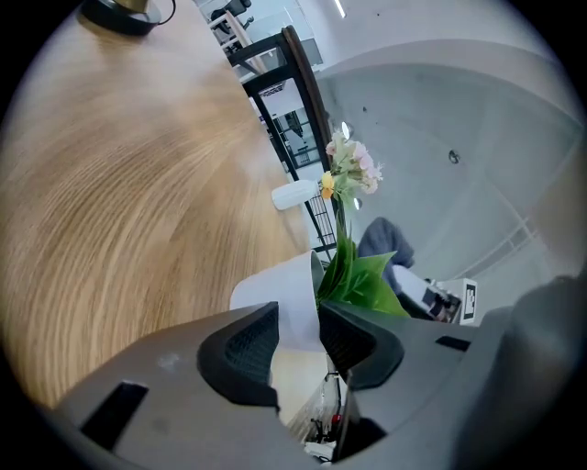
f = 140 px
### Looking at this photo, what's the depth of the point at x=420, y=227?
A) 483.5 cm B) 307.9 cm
B)

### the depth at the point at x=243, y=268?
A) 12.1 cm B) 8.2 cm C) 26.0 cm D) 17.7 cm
D)

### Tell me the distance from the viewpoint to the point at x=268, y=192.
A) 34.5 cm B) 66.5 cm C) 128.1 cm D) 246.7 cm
A)

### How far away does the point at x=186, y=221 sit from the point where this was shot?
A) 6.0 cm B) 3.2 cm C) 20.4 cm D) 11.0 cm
D)

